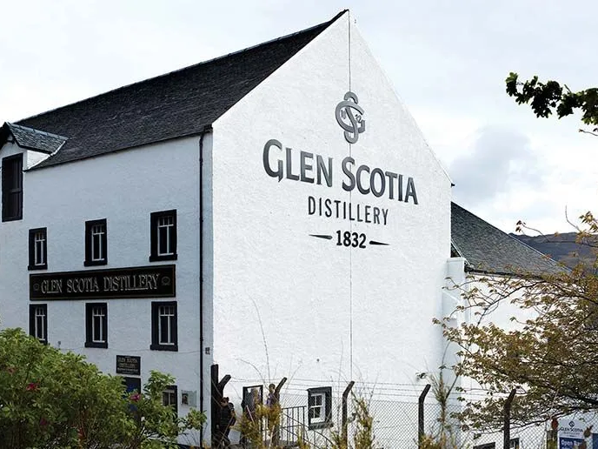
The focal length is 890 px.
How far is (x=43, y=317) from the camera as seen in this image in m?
28.6

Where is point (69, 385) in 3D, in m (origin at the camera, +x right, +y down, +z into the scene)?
(-3.13, 2.19, 12.23)

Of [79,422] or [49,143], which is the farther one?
[49,143]

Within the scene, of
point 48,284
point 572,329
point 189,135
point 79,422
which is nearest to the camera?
point 79,422

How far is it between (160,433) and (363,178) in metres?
16.2

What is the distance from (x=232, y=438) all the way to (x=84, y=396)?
1167 centimetres

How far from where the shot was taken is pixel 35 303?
28.8m

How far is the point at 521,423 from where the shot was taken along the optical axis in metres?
18.2

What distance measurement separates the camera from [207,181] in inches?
917

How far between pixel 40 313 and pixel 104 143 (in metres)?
6.04

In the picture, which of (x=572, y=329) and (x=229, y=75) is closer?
(x=572, y=329)

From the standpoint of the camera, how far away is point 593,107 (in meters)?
8.69

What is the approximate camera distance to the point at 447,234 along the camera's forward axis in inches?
1222

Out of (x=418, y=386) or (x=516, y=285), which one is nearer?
(x=516, y=285)

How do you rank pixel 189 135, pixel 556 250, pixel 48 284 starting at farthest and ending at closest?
1. pixel 556 250
2. pixel 48 284
3. pixel 189 135

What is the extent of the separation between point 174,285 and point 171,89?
8.06m

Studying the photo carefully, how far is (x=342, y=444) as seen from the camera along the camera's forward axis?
844 centimetres

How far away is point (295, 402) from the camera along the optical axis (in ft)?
80.5

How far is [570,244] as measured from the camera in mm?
62870

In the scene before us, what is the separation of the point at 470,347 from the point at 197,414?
17823 mm

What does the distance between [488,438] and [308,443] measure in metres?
21.3

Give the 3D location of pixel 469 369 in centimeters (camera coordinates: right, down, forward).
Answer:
(356, 302, 1832)

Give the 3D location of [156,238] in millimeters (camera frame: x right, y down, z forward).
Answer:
(-3964, 398, 24773)
